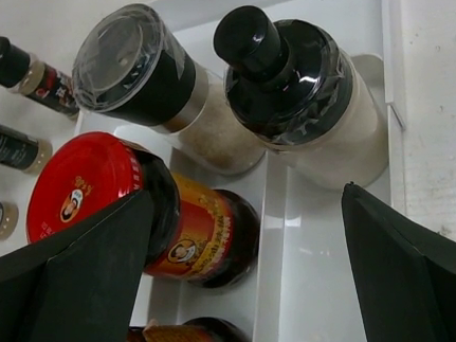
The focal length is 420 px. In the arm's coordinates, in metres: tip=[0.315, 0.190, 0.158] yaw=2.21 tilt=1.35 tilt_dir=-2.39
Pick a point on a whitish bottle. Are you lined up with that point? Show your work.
Whitish bottle: pixel (285, 86)
Where the gripper would land if lowered vertically: (355, 256)
Gap right in the image ≈ 0.011 m (as if seen from straight overhead; perspective puts the point's pixel left of the landing spot)
Gap up in the image ≈ 0.050 m
Image right, in the arm's axes = (cos(yaw), sin(yaw)) = (cos(2.21), sin(2.21)) = (-0.597, 0.803)
Image up, in the arm's axes = (-sin(yaw), cos(yaw)) = (-0.803, -0.597)
Move = gap right × image right + gap up × image up = 0.011 × (-0.597, 0.803) + 0.050 × (-0.803, -0.597) = (-0.047, -0.021) m
Target = tip + move = (0.315, 0.190) + (-0.047, -0.021) = (0.268, 0.169) m
Distance to move = √((-0.047)² + (-0.021)²) = 0.051 m
Lined up (within 0.02 m)? 0.051 ≥ 0.02, so no
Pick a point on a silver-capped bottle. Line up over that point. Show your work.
Silver-capped bottle: pixel (137, 75)
Where the gripper would land if lowered vertically: (355, 256)
Gap right in the image ≈ -0.059 m
Gap up in the image ≈ 0.070 m
Image right, in the arm's axes = (cos(yaw), sin(yaw)) = (cos(2.21), sin(2.21)) = (-0.597, 0.803)
Image up, in the arm's axes = (-sin(yaw), cos(yaw)) = (-0.803, -0.597)
Move = gap right × image right + gap up × image up = -0.059 × (-0.597, 0.803) + 0.070 × (-0.803, -0.597) = (-0.021, -0.089) m
Target = tip + move = (0.315, 0.190) + (-0.021, -0.089) = (0.294, 0.101) m
Distance to move = √((-0.021)² + (-0.089)²) = 0.091 m
Lined up to begin with (within 0.02 m)? 0.091 ≥ 0.02, so no
